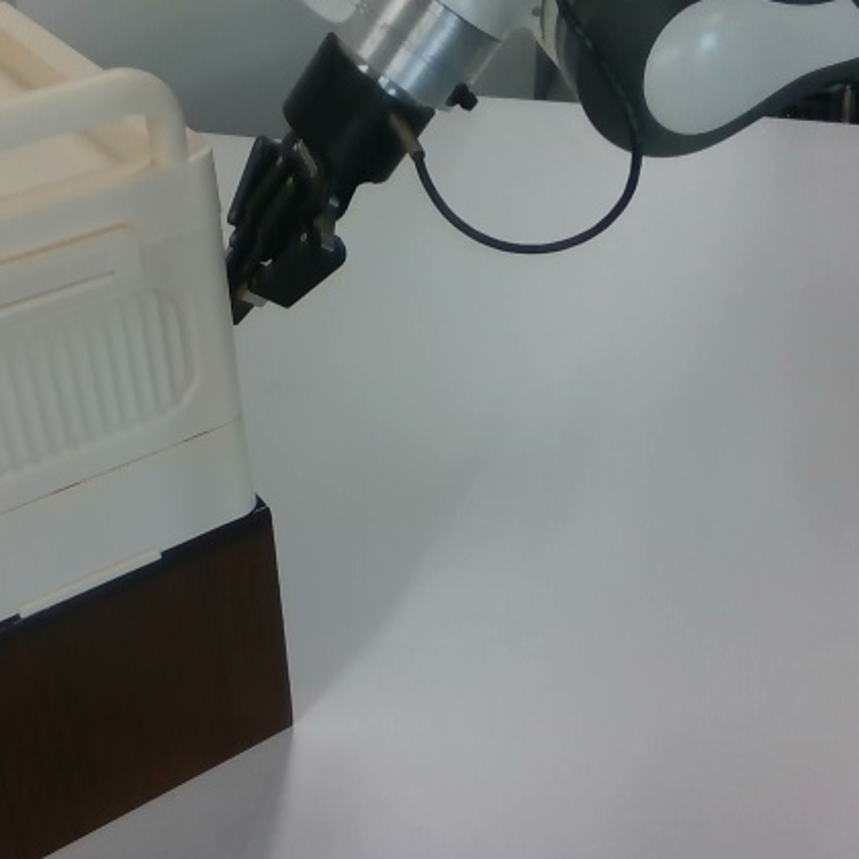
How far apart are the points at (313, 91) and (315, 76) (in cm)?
0.9
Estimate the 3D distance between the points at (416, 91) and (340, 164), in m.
0.06
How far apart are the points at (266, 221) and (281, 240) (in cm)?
1.5
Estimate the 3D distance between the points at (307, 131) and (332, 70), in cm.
3.5
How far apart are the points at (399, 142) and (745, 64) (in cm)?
18.8
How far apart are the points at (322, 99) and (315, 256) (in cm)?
8.6
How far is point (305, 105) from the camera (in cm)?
69.3
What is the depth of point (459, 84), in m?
0.68
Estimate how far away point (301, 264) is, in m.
0.71
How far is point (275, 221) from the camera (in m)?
0.73
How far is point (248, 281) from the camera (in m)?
0.75
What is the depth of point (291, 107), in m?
0.70
